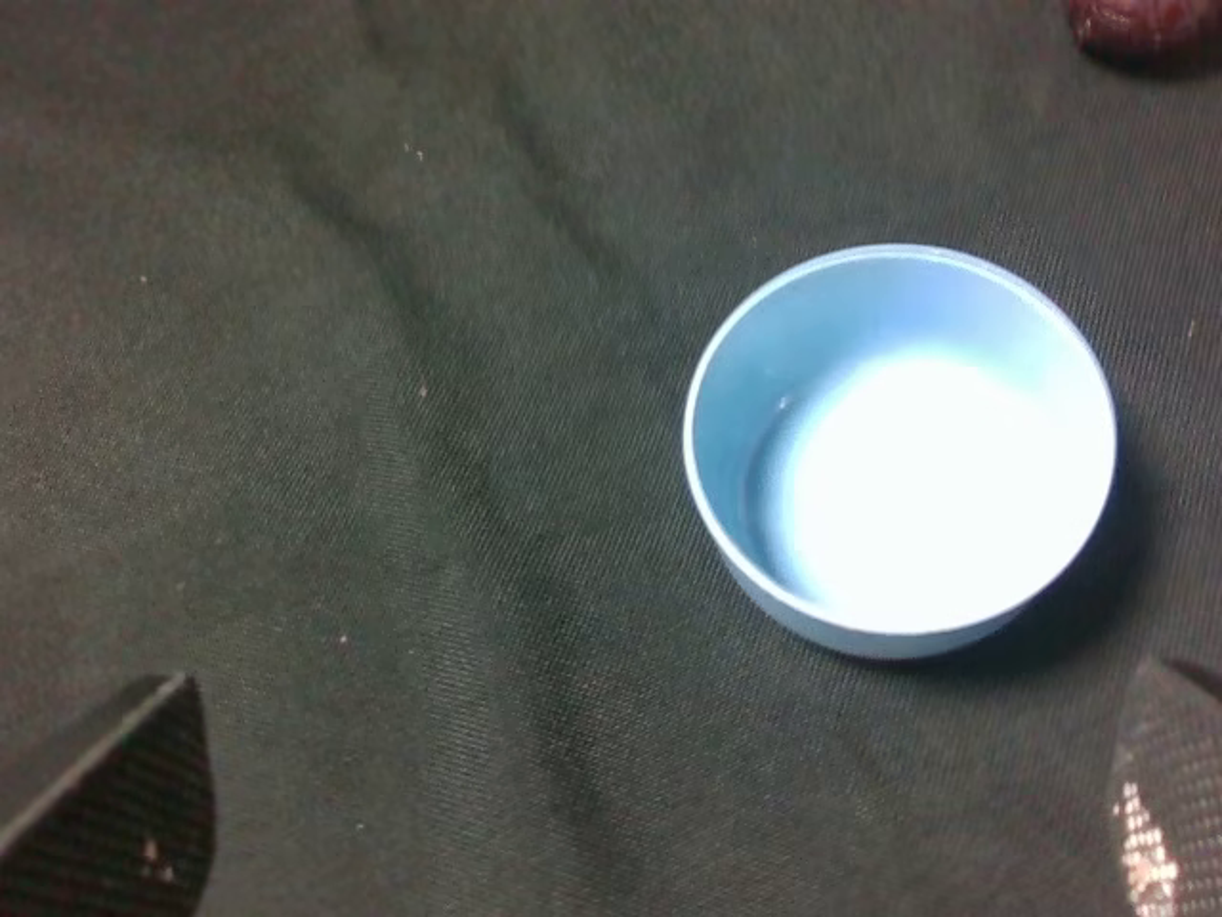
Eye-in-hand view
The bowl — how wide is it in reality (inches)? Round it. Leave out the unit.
4
